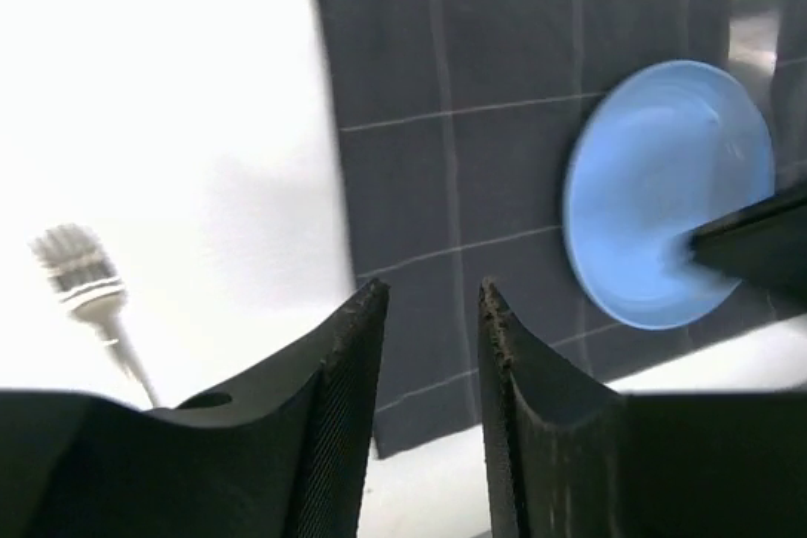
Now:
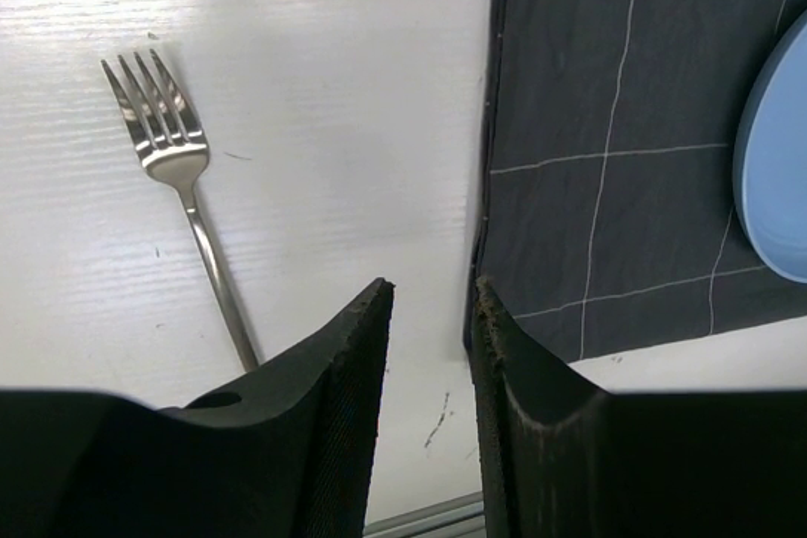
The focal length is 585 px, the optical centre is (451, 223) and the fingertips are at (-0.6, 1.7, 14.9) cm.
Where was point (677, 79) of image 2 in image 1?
[501, 182]
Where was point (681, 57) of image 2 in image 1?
[500, 165]
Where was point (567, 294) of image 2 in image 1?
[447, 369]
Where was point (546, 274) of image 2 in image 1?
[425, 354]
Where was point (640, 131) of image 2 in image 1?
[480, 227]
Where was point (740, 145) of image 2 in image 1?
[563, 226]
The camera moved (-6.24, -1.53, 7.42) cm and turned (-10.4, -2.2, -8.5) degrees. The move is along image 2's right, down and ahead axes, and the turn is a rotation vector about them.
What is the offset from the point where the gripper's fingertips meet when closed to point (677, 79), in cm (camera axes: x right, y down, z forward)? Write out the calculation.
Match in image 1: (501, 182)
Lens distortion: small
Without the rotation = (501, 182) rotated by (10.4, 2.2, 8.5) degrees = (539, 83)
Shift in x = 539 - 677 = -138 px
Pixels from centre = 539 - 451 = 88 px
Depth = (focal length · move right - pixels from centre · move ahead) / shift = (585 · (-6.24) - 88 · 7.42) / (-138) = (-3650.4 - 652.96) / (-138) = -4303.36 / (-138) = 31.2 cm
Right of the camera ≈ 12.2 cm
Down from the camera ≈ -7.8 cm
From the fingertips = (right, down, depth) - fingertips = (12.2, -7.8, 31.2) - (-0.6, 1.7, 14.9) = (12.8, -9.5, 16.3) cm
Between the fingers? no
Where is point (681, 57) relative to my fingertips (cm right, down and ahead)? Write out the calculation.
Match in image 1: (500, 165)
Lens distortion: small
Without the rotation = (500, 165) rotated by (10.4, 2.2, 8.5) degrees = (541, 65)
Shift in x = 541 - 681 = -140 px
Pixels from centre = 541 - 451 = 90 px
Depth = (focal length · move right - pixels from centre · move ahead) / shift = (585 · (-6.24) - 90 · 7.42) / (-140) = (-3650.4 - 667.8) / (-140) = -4318.2 / (-140) = 30.8 cm
Right of the camera ≈ 12.3 cm
Down from the camera ≈ -8.9 cm
From the fingertips = (right, down, depth) - fingertips = (12.3, -8.9, 30.8) - (-0.6, 1.7, 14.9) = (12.9, -10.6, 15.9) cm
Between the fingers? no
